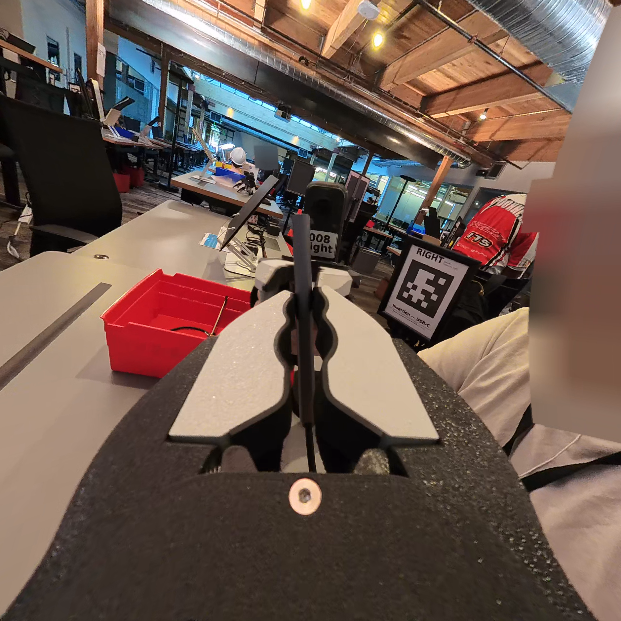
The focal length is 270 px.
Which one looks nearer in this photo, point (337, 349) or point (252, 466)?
point (252, 466)

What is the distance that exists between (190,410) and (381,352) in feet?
0.195

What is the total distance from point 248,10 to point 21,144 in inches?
216.66

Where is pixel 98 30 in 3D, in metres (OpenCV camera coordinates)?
(-3.417, -4.499, 4.268)

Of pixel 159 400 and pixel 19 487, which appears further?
pixel 19 487

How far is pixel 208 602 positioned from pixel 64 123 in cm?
166.1

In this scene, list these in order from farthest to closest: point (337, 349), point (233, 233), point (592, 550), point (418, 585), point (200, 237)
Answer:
point (200, 237) → point (233, 233) → point (592, 550) → point (337, 349) → point (418, 585)

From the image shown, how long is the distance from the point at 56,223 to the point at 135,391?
113.5 cm

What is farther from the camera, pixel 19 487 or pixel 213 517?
pixel 19 487

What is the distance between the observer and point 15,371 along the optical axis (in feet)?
1.180

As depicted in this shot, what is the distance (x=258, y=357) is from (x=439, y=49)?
540.8 centimetres

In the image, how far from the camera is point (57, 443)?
303mm

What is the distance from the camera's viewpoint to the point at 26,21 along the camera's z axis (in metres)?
4.031

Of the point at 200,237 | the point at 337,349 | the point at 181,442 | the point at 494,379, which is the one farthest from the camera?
the point at 200,237

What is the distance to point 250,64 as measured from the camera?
487.4cm

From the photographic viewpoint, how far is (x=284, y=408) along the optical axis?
0.070m

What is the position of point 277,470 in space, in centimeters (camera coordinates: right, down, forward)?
(-4.5, 21.8, 36.1)

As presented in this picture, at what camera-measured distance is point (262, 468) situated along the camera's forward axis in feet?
1.167

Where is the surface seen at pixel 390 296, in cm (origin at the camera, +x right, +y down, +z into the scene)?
(29.8, -4.9, 99.5)

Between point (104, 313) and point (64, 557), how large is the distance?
403 mm

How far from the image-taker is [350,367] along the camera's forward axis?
0.083 metres

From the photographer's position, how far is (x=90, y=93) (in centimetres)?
247.1

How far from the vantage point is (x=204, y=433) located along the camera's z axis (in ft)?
0.208
